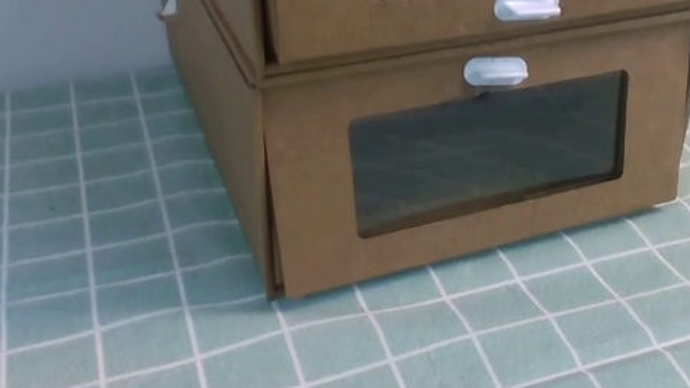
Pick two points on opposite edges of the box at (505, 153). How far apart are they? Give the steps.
Actual span ≈ 33.4 cm
Edge pixels: (193, 106), (676, 180)
Span in pixels = √((676 - 193)² + (180 - 106)²) = 489 px
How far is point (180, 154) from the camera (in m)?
0.614
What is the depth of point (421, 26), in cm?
44.5
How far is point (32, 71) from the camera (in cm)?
70.5
